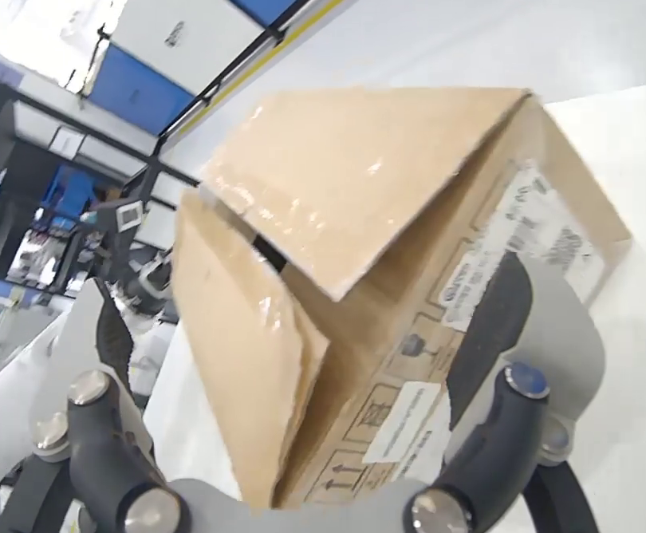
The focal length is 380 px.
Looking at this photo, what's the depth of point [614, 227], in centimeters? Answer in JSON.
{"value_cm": 23.6}
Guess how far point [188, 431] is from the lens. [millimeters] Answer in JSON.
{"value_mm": 652}
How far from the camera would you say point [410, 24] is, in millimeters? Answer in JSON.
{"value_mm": 1629}
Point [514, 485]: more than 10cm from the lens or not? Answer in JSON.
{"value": false}
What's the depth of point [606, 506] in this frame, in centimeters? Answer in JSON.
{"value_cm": 22.2}
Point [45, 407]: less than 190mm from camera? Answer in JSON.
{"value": true}
